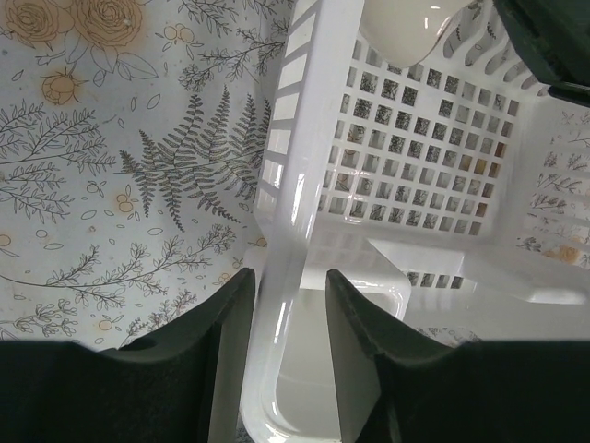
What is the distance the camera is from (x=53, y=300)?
9.97 inches

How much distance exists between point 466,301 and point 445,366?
1.240 feet

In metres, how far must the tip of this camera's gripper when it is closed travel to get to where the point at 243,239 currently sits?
0.148

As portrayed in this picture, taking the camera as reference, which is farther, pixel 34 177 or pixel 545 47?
pixel 34 177

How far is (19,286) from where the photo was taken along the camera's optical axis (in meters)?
0.244

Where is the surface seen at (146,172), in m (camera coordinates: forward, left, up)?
(0.253, 0.108, 0.039)

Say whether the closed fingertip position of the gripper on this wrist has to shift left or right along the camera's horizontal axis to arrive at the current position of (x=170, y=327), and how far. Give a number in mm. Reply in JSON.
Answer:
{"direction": "left", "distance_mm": 26}

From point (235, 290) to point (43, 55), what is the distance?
21.2 cm

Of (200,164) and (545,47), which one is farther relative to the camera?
(200,164)

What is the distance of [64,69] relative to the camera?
222 millimetres

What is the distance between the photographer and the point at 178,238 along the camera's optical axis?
273 mm

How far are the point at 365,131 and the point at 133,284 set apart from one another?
0.215 meters

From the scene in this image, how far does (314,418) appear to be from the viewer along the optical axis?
0.582 feet

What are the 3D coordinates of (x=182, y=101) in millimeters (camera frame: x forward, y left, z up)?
(249, 81, 87)

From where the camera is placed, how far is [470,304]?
0.376 metres

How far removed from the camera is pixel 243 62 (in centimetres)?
25.6

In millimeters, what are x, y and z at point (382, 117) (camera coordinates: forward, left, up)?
(284, -67, 87)

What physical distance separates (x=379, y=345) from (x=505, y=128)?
336 millimetres

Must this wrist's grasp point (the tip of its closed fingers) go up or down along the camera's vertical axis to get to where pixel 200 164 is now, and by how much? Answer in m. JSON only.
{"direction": "up", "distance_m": 0.065}

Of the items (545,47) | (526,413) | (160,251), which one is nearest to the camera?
(526,413)

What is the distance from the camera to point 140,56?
23.4 centimetres

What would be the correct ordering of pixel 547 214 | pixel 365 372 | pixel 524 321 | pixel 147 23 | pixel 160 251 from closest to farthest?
pixel 365 372, pixel 147 23, pixel 160 251, pixel 524 321, pixel 547 214

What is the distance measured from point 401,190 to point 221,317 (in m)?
0.259

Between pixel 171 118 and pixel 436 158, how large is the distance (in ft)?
0.730

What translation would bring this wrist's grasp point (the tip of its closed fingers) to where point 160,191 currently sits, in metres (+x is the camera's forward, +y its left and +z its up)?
(0.110, 0.096, 0.044)

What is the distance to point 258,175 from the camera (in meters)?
0.280

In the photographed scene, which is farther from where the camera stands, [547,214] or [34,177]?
[547,214]
